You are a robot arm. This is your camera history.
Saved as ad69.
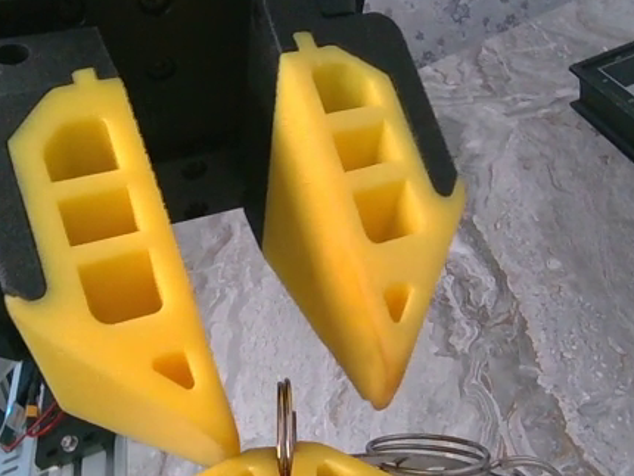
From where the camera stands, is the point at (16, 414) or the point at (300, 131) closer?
The point at (300, 131).
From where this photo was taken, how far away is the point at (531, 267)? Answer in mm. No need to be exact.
453 mm.
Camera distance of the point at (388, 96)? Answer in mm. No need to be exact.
107 mm.
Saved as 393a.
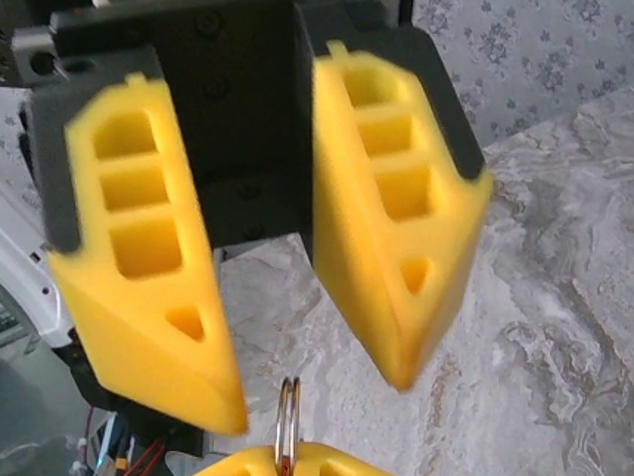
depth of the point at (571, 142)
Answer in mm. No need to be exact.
658 mm.
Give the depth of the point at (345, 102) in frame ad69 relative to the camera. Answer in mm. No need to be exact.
112 mm.
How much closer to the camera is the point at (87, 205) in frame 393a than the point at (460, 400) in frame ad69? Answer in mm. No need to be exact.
297 mm.
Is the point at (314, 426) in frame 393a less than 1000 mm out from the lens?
Yes.
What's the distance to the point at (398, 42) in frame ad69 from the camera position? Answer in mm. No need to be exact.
112 mm.
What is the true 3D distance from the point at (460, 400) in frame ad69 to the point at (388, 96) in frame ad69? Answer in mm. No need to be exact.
325 mm.
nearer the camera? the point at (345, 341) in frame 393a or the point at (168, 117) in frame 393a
The point at (168, 117) in frame 393a.
